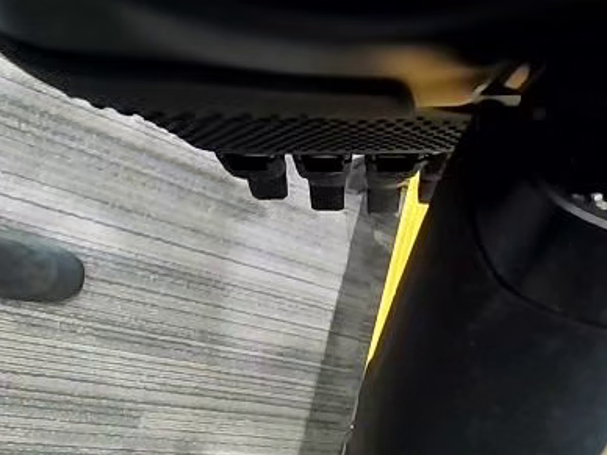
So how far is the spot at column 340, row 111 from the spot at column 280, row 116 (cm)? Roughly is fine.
1 centimetre.
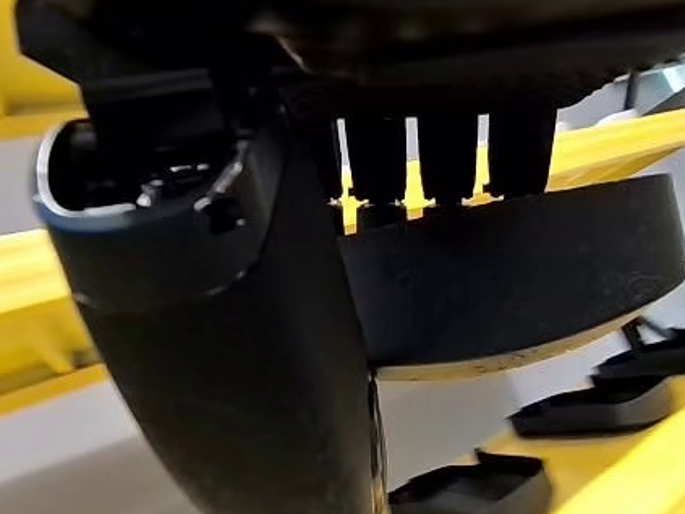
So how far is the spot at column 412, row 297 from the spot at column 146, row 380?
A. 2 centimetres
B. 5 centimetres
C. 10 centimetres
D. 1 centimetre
B
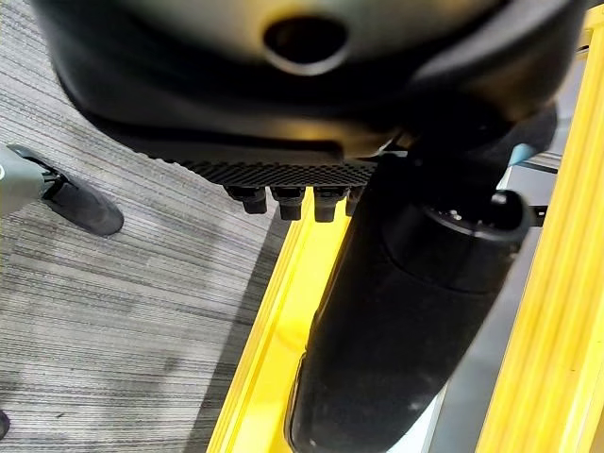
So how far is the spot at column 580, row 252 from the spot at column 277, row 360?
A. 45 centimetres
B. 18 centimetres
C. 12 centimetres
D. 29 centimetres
A
